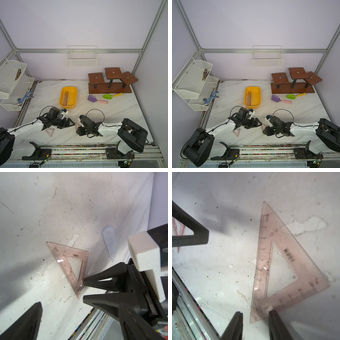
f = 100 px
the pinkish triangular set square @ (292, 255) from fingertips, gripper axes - right 31 millimetres, up 52 millimetres, forward 16 millimetres
